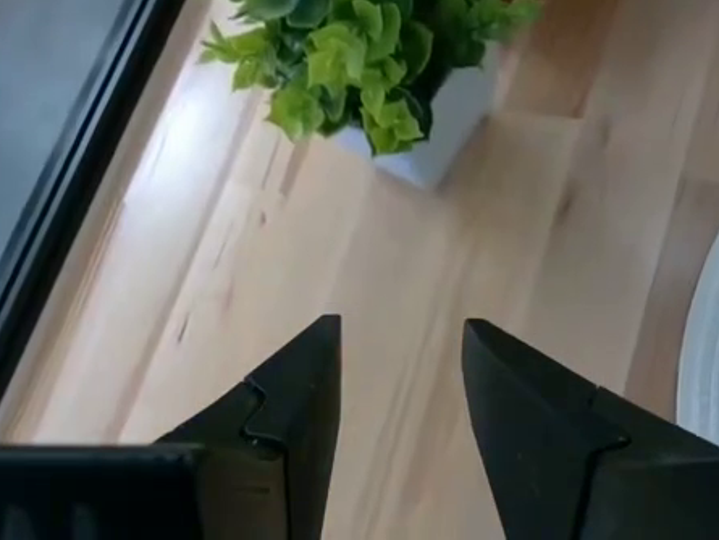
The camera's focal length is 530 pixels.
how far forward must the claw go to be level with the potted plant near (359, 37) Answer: 5.4 cm.
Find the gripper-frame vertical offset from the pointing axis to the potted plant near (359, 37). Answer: Up: 6.2 cm.
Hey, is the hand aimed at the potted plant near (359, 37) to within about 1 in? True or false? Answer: False.
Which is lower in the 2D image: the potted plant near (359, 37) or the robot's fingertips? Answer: The robot's fingertips.
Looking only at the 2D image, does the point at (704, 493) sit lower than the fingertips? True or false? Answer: True.
